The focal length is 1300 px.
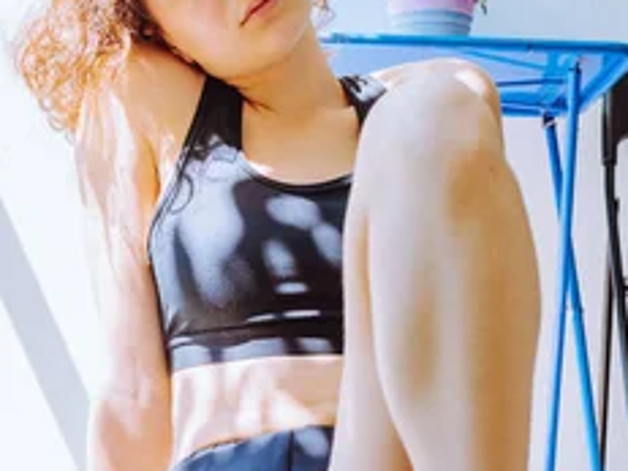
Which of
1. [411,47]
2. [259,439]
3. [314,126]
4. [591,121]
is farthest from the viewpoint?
[591,121]

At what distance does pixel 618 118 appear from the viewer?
7.47 ft

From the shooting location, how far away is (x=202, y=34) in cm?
123

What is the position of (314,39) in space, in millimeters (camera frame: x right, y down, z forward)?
(-1, -200, 1339)

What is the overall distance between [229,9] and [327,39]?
760 millimetres

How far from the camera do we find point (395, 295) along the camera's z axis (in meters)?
0.90

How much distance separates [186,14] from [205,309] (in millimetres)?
287

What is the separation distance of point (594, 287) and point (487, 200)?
5.19 ft

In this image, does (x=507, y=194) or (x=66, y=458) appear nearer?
(x=507, y=194)

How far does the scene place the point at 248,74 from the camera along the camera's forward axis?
1259 mm

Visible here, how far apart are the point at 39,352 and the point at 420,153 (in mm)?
1559

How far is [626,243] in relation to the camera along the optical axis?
2489 millimetres

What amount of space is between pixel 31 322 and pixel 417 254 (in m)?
1.57

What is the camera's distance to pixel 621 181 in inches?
98.3

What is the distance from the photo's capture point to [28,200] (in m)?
2.35

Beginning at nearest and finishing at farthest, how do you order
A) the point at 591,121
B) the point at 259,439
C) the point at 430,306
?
the point at 430,306, the point at 259,439, the point at 591,121

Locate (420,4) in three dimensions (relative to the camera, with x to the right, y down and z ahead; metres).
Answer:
(0.17, -0.37, 2.14)

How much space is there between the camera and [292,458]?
106 cm

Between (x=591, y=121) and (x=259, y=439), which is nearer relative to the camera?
(x=259, y=439)

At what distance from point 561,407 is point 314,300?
4.58 ft

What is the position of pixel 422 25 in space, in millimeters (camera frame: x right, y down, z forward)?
(174, -338, 2135)

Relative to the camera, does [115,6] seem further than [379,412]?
Yes

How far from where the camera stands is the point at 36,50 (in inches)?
53.9
